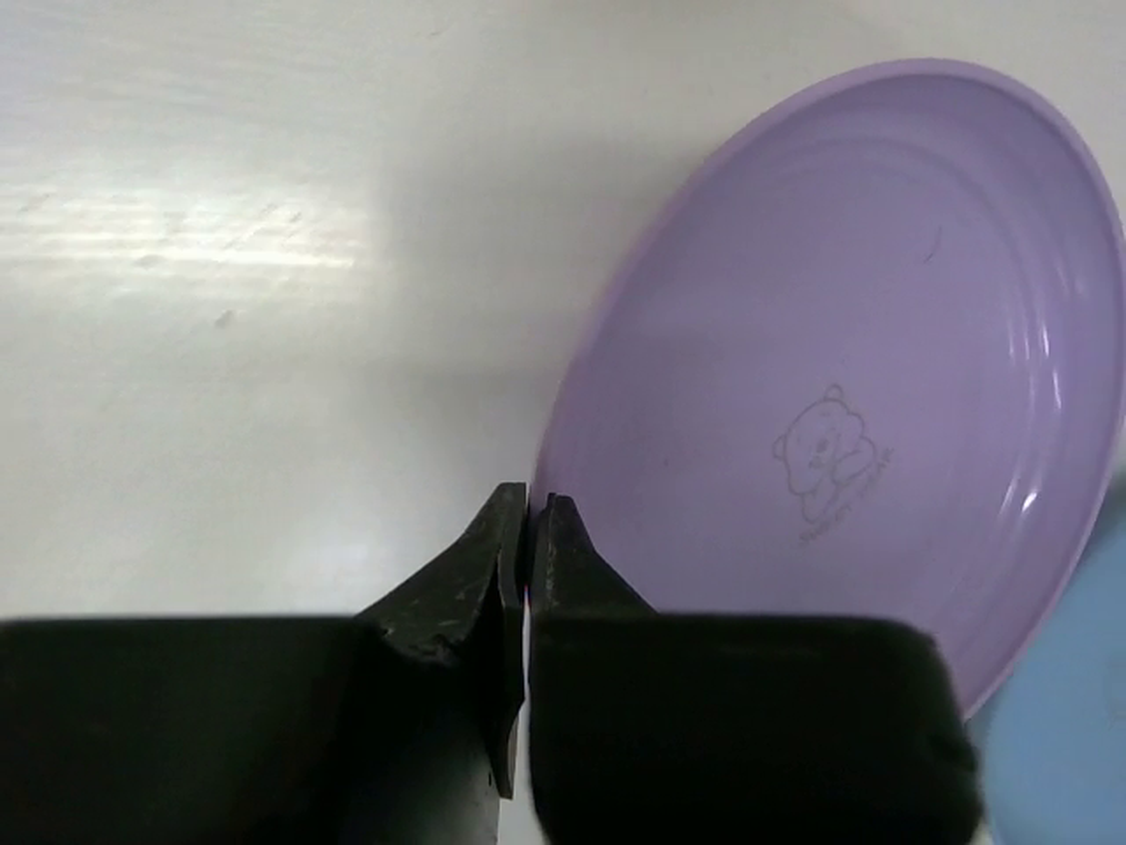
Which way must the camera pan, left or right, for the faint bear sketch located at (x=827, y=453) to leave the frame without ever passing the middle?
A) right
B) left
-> B
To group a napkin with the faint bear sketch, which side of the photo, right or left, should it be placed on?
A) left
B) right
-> B
